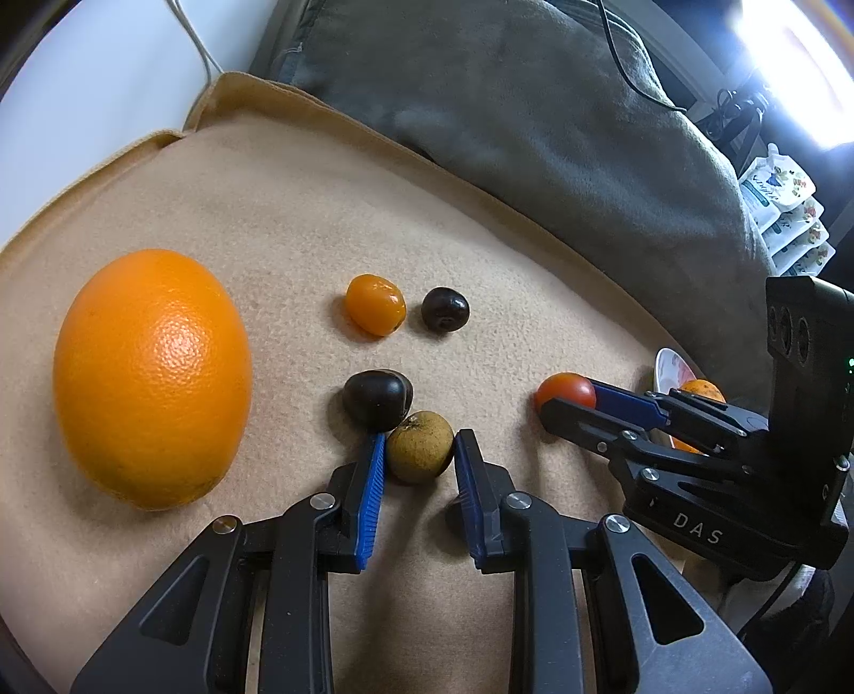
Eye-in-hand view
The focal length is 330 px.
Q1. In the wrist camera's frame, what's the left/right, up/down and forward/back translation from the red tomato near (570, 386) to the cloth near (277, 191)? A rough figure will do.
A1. left 160 mm, up 111 mm, forward 4 mm

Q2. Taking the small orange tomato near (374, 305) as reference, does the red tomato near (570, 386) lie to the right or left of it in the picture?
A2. right

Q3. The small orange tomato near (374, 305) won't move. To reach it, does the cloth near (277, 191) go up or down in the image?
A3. down

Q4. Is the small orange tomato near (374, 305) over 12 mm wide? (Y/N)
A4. Y

